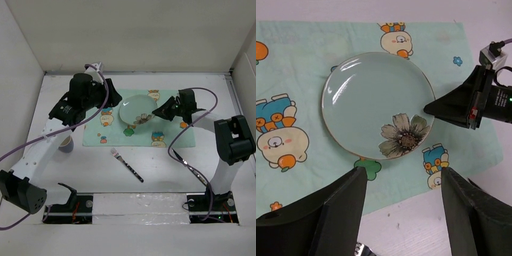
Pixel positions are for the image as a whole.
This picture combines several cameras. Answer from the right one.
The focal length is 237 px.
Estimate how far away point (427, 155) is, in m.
0.482
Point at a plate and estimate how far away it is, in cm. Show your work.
Pixel: (378, 104)
Endpoints: (376, 160), (379, 52)
Size in the image = √((379 - 376)² + (160 - 52)²) = 108 px
Real size ≈ 21.1 cm
Distance = focal length × real size / size in the image = 237 × 21.1 / 108 = 46.3 cm
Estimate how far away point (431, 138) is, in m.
0.493
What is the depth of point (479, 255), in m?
0.068
